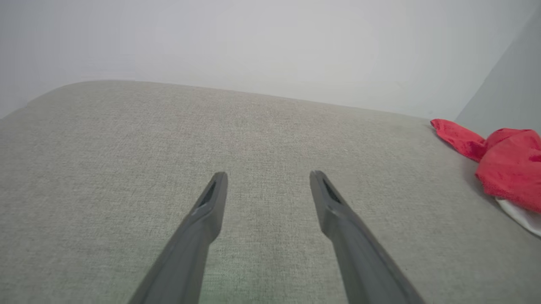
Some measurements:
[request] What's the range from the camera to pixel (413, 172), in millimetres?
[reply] The camera is 251 mm from pixel (413, 172).
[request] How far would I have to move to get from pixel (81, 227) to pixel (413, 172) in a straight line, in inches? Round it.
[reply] Best guess: 13 in.
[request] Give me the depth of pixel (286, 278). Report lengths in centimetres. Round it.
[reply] About 14 cm.
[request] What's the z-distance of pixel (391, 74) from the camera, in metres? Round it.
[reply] That's 0.55 m.
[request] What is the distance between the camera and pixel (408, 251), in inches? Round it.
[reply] 7 in from the camera.
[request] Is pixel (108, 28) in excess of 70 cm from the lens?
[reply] nope
